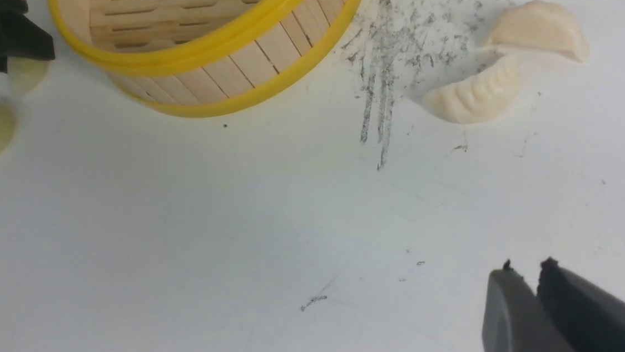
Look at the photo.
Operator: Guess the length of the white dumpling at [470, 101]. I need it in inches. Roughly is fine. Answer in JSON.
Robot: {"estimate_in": 2}
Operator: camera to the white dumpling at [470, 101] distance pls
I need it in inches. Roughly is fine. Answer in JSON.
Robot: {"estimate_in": 11}
